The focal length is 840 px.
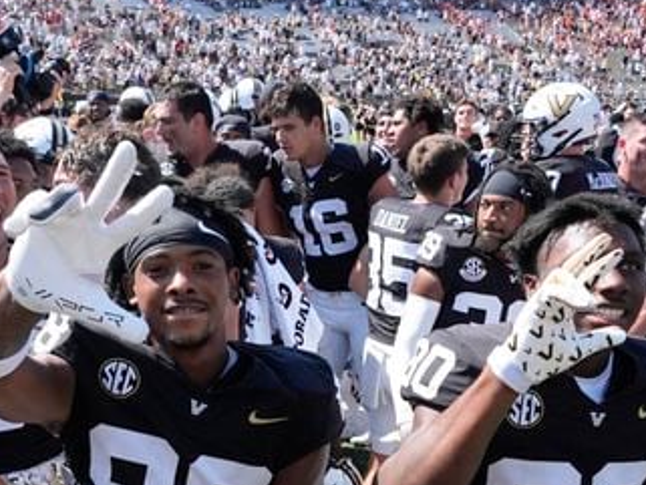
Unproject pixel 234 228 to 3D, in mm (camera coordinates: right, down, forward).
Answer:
(-270, -41, 2498)

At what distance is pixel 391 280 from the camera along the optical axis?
15.8 ft

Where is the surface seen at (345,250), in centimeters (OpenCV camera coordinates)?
(13, 6, 571)

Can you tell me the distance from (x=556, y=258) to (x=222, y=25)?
42.8m

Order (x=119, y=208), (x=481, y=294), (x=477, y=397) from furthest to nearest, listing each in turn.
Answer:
(x=481, y=294), (x=119, y=208), (x=477, y=397)

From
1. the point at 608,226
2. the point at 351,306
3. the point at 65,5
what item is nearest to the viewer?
the point at 608,226

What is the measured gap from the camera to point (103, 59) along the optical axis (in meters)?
35.3

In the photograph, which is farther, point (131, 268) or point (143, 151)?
point (143, 151)

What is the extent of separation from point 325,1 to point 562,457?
49686 millimetres

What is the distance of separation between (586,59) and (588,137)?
1629 inches

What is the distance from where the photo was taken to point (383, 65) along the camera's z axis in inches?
1566

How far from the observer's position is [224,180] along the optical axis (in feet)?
9.42

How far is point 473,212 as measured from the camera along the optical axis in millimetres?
4580

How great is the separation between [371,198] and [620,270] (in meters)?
3.53

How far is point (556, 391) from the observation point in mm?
2313

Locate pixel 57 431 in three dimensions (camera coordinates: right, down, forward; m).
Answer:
(-0.71, 0.51, 2.17)

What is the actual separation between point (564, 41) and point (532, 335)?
4836 cm

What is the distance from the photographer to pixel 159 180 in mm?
3100

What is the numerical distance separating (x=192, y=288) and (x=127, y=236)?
0.83ft

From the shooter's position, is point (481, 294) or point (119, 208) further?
point (481, 294)

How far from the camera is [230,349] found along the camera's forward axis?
2.18 meters

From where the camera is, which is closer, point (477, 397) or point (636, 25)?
point (477, 397)

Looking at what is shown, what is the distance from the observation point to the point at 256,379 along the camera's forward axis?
6.87 ft
